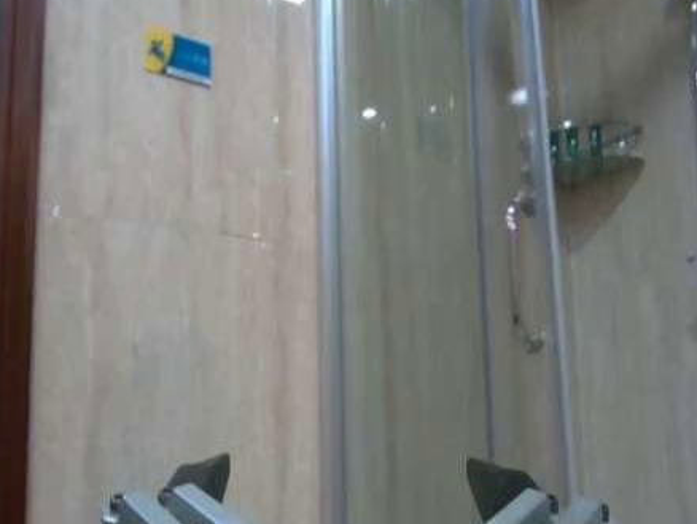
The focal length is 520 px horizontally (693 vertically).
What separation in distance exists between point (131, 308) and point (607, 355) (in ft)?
3.90

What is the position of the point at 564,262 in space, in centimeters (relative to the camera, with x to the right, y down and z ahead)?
(58.9, 0.2, 144.9)

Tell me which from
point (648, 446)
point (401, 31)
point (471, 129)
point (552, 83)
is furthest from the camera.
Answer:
point (552, 83)

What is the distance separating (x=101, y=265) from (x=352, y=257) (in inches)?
17.09

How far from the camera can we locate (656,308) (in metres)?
1.31

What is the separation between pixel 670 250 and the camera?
1.30 meters

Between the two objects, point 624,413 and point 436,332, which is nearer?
point 436,332

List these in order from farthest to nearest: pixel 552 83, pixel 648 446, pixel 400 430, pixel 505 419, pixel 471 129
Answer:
pixel 552 83 > pixel 648 446 > pixel 400 430 > pixel 471 129 > pixel 505 419

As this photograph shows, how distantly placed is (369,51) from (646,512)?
104.8cm

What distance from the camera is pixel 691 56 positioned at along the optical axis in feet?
4.26

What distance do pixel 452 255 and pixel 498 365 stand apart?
0.15m

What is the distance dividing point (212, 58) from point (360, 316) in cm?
44.7

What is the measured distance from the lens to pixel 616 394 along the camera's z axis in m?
1.36

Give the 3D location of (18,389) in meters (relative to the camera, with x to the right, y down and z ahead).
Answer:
(-0.463, 0.134, 0.693)

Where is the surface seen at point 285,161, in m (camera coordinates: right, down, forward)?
(-0.123, -0.144, 1.008)

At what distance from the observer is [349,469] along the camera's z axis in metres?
0.91

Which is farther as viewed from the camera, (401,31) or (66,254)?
(401,31)

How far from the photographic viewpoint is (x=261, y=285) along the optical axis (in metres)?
0.94

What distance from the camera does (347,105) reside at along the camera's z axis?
1070 mm

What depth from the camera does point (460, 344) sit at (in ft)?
2.45

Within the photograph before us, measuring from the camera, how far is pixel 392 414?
84.6 centimetres

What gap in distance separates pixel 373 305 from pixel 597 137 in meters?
0.86
